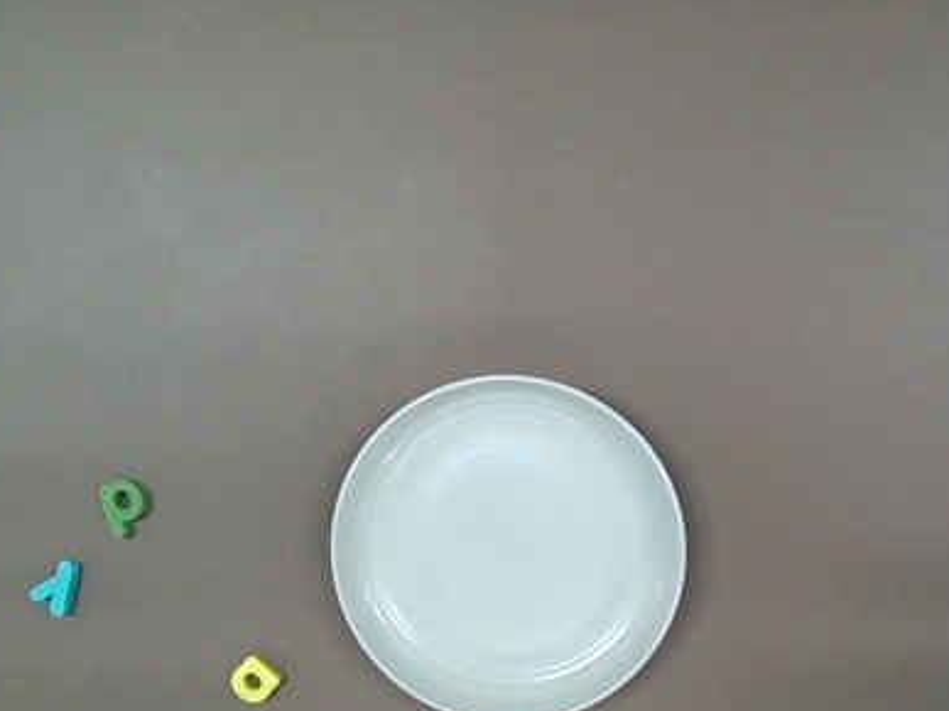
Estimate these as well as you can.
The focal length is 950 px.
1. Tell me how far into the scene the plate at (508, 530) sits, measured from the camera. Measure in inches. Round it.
Close to 22 in.
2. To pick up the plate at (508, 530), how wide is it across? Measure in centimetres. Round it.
I'd estimate 20 cm.
